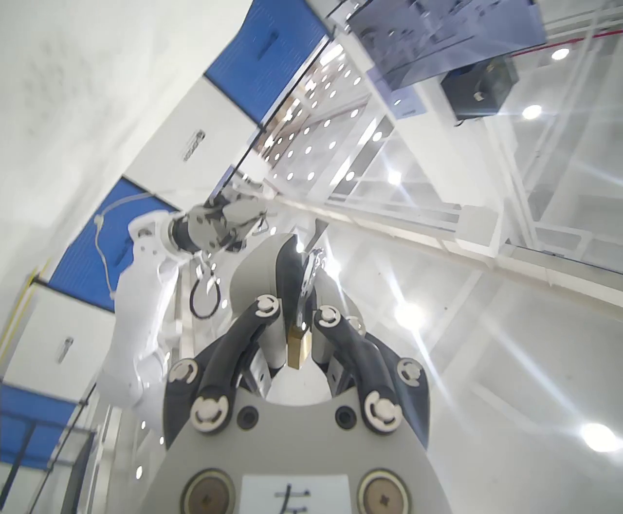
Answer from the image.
the point at column 546, row 314 depth value: 13.1 ft
range to the lock at column 299, row 349: 0.4 ft
the point at column 275, row 99 observed depth: 9.4 ft
measured depth of the point at column 451, row 78: 8.3 ft
the point at column 267, row 103 depth estimate: 9.3 ft
the point at column 254, row 370 depth: 0.3 ft
which farther the point at column 353, row 29 vs the point at column 476, row 30: The point at column 353, row 29
